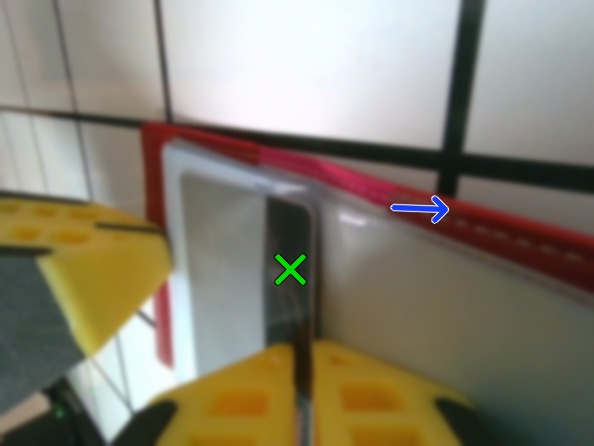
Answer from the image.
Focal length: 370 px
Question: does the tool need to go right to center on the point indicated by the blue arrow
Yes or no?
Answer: yes

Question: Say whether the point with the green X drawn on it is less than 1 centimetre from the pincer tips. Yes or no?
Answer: no

